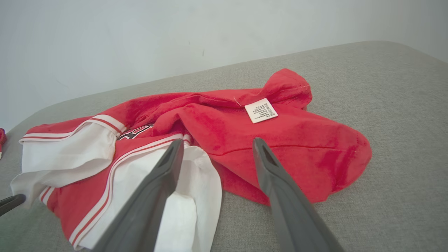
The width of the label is 1 inch.
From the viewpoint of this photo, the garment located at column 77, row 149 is 8 inches away.
